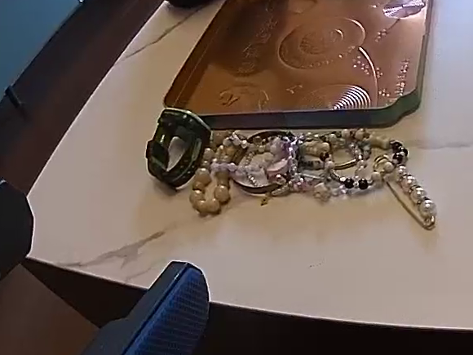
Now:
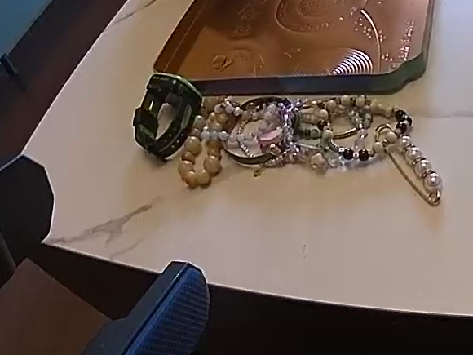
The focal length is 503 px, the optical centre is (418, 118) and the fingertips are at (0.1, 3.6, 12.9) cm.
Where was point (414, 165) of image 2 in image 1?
[410, 192]
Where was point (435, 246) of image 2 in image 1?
[431, 266]
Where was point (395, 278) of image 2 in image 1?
[393, 296]
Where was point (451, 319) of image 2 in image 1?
[449, 332]
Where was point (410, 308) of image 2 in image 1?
[409, 322]
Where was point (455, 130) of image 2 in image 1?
[448, 160]
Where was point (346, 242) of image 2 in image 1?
[347, 264]
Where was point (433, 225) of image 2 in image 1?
[428, 247]
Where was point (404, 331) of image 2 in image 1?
[405, 344]
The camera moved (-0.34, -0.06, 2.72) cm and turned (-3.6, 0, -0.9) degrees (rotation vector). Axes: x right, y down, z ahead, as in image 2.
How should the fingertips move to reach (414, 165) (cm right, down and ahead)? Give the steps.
Same point in image 1: (410, 192)
Lens distortion: small
Corrected for the turn = (410, 192) rotated by (3.6, 0, 0.9) degrees = (409, 160)
Shift in x = 409 - 414 = -5 px, too small to triangulate
Estimated depth ≈ 33.9 cm
Right of the camera = (x - centre x) × depth / focal length = (414 - 418) × 33.9 / 503 = -0.3 cm
Down from the camera = (y - centre y) × depth / focal length = (165 - 118) × 33.9 / 503 = 3.2 cm
From the fingertips = (right, down, depth) - fingertips = (-0.3, 3.2, 33.9) - (0.1, 3.6, 12.9) = (-0.4, -0.4, 21.0) cm
Between the fingers? no
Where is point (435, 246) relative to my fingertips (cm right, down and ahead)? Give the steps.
Same point in image 1: (431, 266)
Lens distortion: too large to triangulate
Estimated depth ≈ 30.0 cm
Right of the camera ≈ 1.0 cm
Down from the camera ≈ 7.8 cm
From the fingertips = (right, down, depth) - fingertips = (1.0, 7.8, 30.0) - (0.1, 3.6, 12.9) = (0.9, 4.2, 17.1) cm
Between the fingers? no
